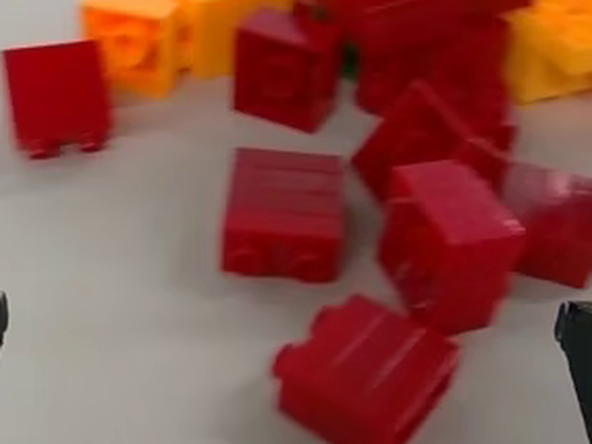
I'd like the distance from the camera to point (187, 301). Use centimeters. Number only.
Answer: 20.9
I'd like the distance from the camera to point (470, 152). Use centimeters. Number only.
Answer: 22.1
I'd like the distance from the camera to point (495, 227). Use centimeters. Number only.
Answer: 19.1
